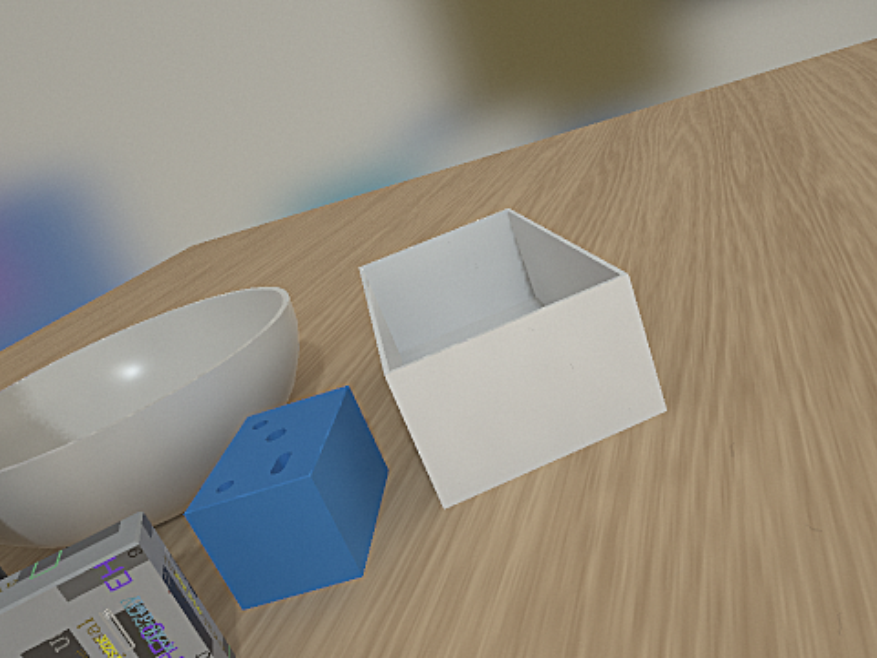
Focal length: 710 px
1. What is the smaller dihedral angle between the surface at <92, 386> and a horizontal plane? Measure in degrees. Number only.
70
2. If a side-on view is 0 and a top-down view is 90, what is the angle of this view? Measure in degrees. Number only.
19
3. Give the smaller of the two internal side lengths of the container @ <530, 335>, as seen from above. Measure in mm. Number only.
83
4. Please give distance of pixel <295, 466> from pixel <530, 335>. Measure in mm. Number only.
86
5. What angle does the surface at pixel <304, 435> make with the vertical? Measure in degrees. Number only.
90
